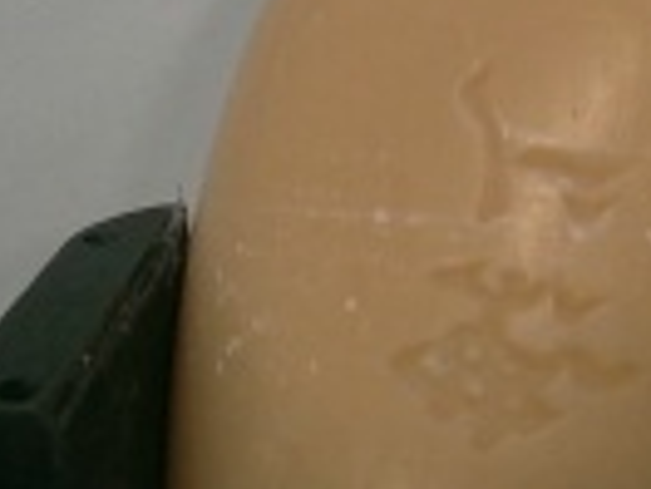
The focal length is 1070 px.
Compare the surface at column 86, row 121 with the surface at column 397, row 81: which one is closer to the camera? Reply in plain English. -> The surface at column 397, row 81 is closest.
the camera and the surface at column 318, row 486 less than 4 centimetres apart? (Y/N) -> N
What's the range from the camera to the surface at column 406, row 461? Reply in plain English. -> The depth is 7.1 centimetres.
